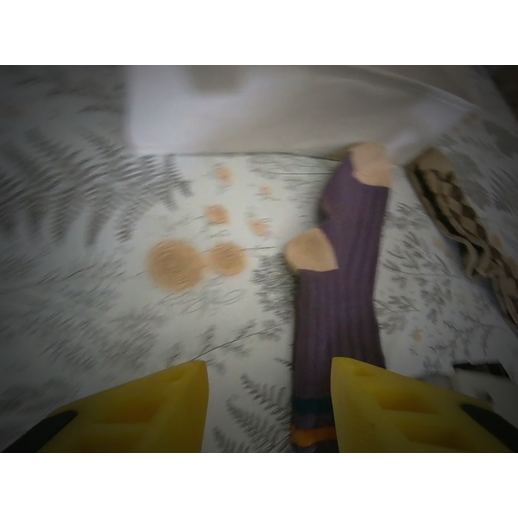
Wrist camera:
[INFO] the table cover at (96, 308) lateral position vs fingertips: left by 10.6 centimetres
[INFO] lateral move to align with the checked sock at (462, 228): right by 23.9 centimetres
